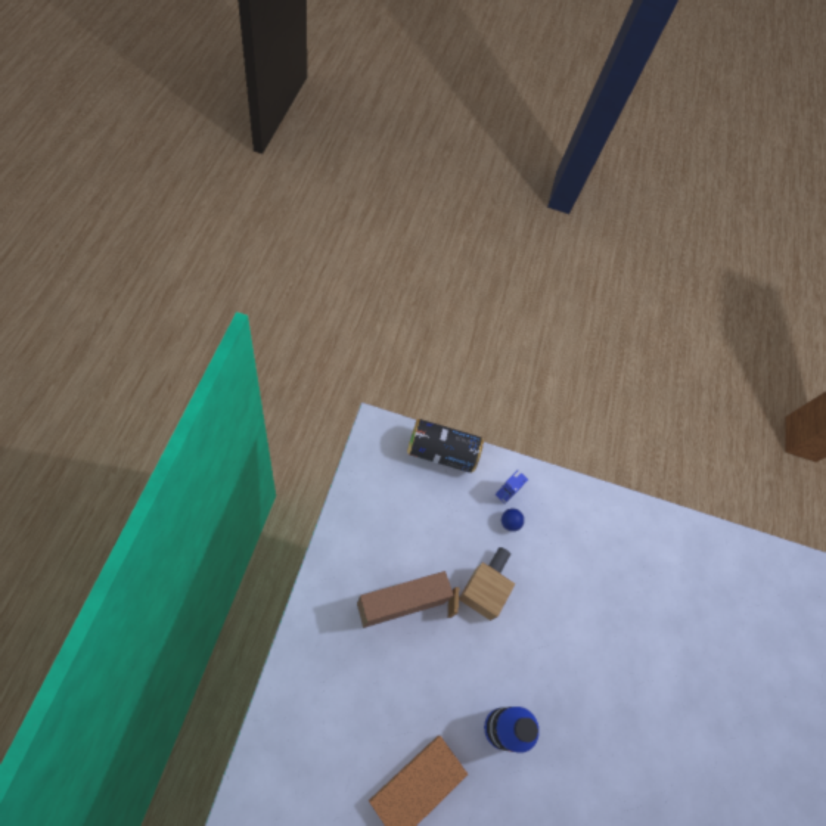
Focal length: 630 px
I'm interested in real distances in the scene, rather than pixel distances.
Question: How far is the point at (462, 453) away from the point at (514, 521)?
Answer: 14.2 cm

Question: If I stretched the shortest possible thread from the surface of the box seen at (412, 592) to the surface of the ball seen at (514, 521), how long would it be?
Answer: 14.5 cm

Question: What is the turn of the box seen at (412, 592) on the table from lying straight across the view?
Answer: 17°

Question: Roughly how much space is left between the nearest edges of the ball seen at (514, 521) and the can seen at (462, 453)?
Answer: 8.5 cm

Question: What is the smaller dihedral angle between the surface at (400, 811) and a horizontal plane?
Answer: 0°

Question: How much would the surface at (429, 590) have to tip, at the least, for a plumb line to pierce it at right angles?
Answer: 0°

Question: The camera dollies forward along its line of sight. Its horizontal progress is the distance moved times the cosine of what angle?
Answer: 63°

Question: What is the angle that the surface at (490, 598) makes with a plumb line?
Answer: 90°

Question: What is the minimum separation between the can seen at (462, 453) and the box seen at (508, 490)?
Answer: 5.2 cm

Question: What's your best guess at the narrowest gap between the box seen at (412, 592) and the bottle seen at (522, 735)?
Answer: 17.0 cm

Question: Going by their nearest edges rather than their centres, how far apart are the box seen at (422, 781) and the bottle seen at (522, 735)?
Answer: 5.4 cm

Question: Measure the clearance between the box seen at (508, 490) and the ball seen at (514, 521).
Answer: 1.4 cm

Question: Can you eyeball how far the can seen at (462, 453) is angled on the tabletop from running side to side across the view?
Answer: 14°

